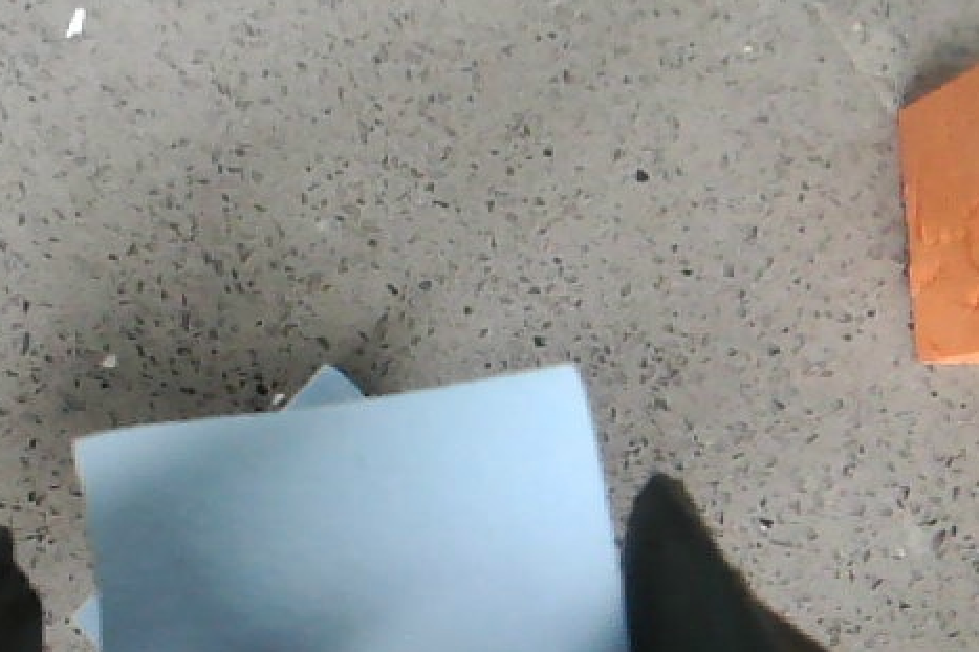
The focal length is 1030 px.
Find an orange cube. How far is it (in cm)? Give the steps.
Location: (963, 135)
Edge pixels: (962, 76), (962, 361)
Span in the image = 361 - 76 = 285 px
True span ≈ 6.4 cm
Distance from the camera = focal length * true span / span in the image = 1030 * 6.4 / 285 = 23.1 cm
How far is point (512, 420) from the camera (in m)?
0.115
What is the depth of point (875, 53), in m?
0.255
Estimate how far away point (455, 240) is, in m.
0.240
